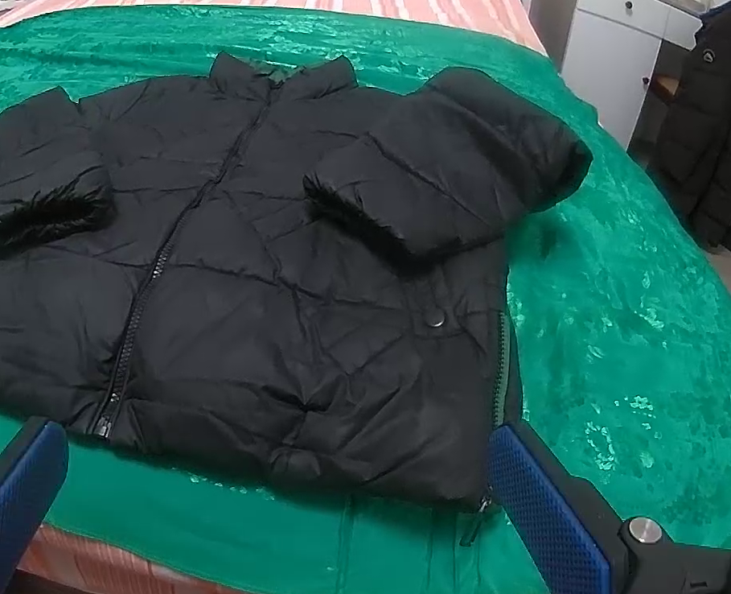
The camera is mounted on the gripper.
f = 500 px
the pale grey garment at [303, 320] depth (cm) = Not visible.
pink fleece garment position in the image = Not found.
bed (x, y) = [189, 579]
